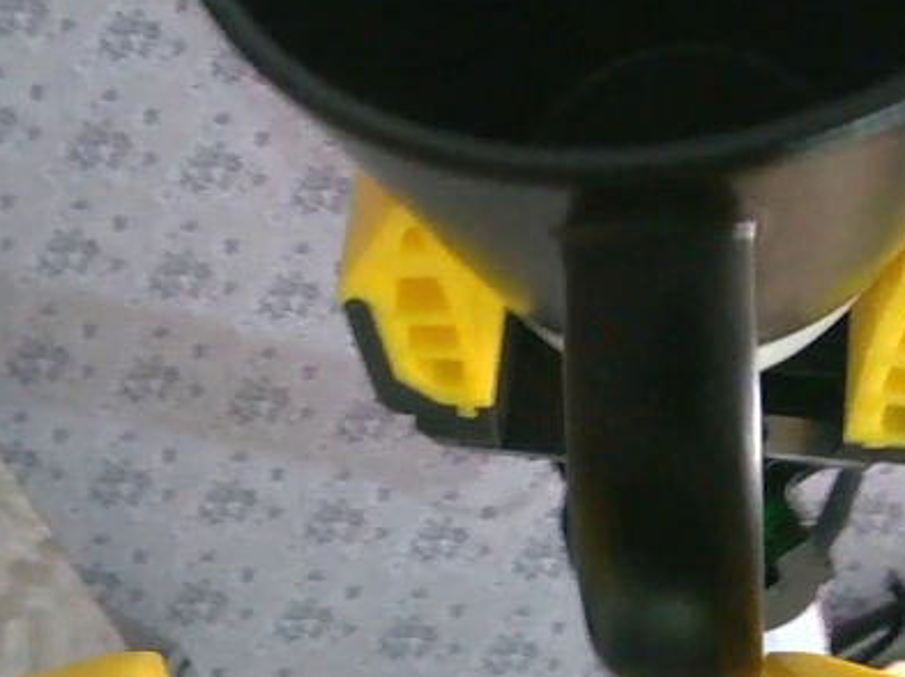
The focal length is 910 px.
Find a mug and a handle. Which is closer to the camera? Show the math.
Mug: pixel (668, 17), depth ≈ 15.2 cm
Handle: pixel (666, 434), depth ≈ 7.0 cm
Comparison: 7.0 < 15.2
Answer: handle
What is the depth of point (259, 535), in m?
0.73
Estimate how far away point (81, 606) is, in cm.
62.8
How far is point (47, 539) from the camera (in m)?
0.63
